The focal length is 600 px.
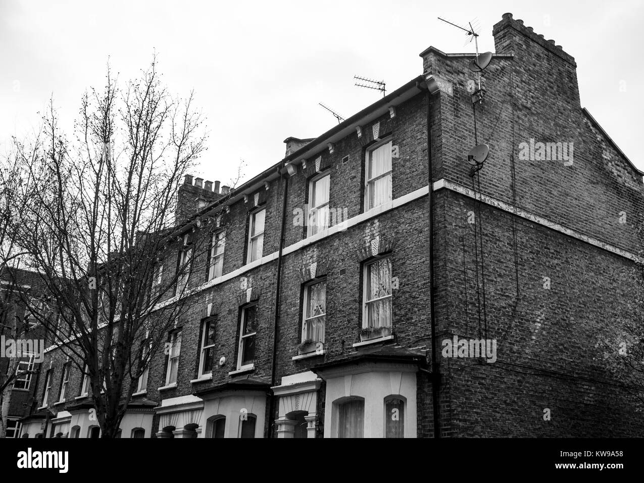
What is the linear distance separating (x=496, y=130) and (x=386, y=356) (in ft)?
22.0

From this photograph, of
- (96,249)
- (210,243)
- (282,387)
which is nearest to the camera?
(96,249)

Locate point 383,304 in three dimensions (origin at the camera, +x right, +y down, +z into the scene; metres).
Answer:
(1.44, 1.47, 13.96)

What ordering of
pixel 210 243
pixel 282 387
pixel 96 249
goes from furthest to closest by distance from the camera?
pixel 210 243
pixel 282 387
pixel 96 249

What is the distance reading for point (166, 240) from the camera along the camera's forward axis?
46.4ft

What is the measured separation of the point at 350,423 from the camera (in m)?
13.3

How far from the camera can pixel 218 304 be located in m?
19.8

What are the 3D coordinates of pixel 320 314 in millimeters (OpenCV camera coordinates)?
(-28, 1924, 15766)

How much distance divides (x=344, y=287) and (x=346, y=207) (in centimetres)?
226

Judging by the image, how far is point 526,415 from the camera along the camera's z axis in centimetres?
1263

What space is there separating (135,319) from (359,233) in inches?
225

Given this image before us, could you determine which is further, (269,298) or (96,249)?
(269,298)

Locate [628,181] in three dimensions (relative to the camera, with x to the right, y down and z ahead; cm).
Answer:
(923, -180, 1807)

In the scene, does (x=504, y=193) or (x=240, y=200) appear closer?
(x=504, y=193)

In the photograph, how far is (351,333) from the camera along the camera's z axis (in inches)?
564

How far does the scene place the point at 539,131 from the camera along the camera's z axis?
16205 mm

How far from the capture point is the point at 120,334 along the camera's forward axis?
42.4ft

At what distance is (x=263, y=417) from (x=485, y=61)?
10876 mm

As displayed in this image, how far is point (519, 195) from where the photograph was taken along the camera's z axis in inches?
580

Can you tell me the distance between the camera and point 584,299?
15.1 m

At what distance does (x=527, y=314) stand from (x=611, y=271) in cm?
412

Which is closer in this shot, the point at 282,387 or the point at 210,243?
the point at 282,387

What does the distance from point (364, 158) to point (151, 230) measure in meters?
5.78
